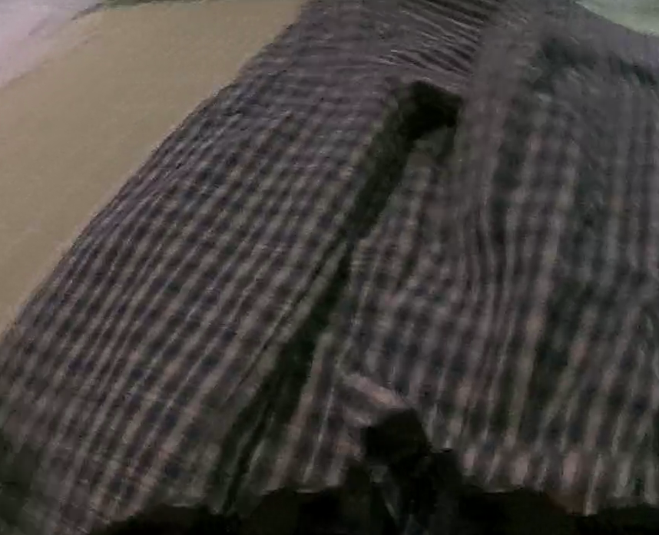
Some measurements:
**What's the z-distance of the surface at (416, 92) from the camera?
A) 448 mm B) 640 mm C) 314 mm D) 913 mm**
C)

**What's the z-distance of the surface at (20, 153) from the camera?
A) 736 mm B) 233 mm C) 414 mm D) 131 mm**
C)

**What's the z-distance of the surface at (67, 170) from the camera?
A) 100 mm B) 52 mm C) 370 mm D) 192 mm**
C)

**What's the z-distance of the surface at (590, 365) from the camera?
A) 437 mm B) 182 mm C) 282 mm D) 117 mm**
B)

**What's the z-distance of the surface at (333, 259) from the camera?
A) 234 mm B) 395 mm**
A)

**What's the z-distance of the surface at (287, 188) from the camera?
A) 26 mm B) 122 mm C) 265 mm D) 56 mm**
C)

